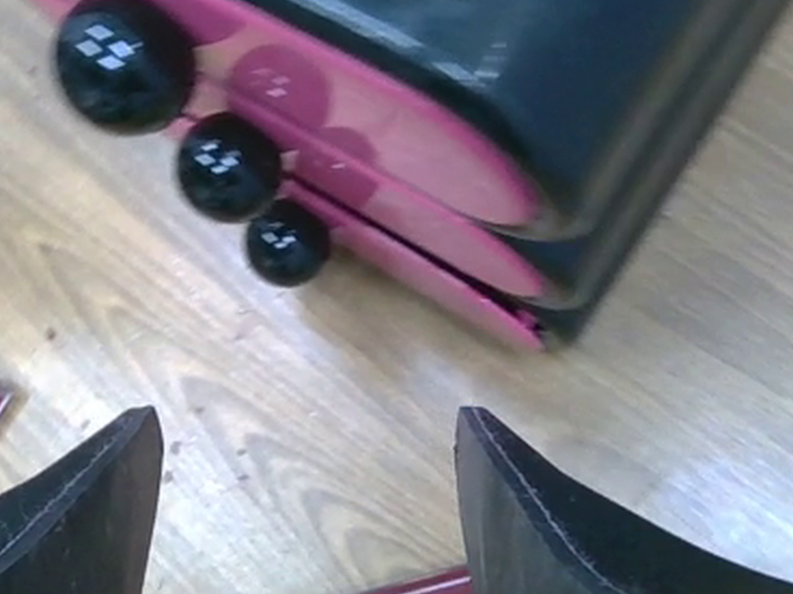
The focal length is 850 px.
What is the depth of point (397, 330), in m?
0.309
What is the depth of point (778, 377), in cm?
27.3
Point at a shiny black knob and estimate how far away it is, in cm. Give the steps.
Pixel: (126, 59)
Edge pixels: (63, 19), (182, 108)
Size in the image = √((182 - 63)² + (108 - 19)²) = 149 px
Real size ≈ 2.9 cm
Depth = focal length · real size / size in the image = 850 · 2.9 / 149 = 16.5 cm
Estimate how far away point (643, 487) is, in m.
0.276
